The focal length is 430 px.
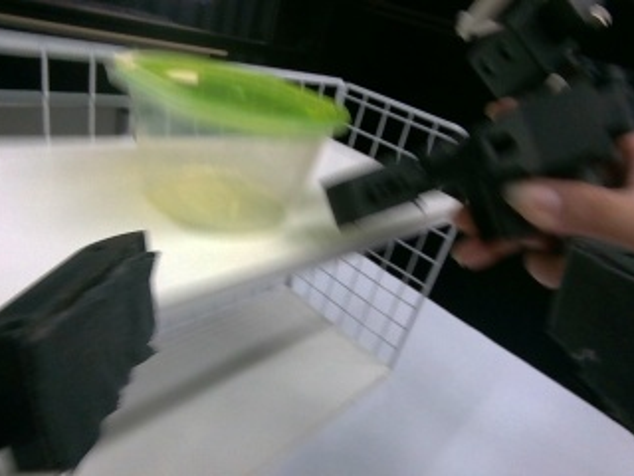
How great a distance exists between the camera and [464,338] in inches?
21.18

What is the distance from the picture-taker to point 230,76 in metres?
0.24

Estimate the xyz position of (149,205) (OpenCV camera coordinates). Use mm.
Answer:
(-83, -16, 212)

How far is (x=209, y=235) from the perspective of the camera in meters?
0.20

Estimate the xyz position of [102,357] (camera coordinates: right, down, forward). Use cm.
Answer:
(-3.6, 2.0, 7.2)

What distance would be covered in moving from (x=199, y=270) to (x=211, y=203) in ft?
0.11

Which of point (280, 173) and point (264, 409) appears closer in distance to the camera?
point (280, 173)

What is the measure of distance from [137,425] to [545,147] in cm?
30.9

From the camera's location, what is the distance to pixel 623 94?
178mm

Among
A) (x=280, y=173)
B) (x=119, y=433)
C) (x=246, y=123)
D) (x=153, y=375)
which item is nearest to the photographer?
(x=246, y=123)

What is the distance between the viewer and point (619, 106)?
177 mm

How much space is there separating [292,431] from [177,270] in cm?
22.1

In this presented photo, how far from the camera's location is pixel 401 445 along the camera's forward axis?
0.37 meters

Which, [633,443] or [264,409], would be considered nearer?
[264,409]

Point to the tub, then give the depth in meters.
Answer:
(224, 149), 0.180 meters

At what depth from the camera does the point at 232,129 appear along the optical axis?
175 mm

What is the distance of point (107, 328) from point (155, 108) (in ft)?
0.42

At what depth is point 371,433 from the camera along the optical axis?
376 mm
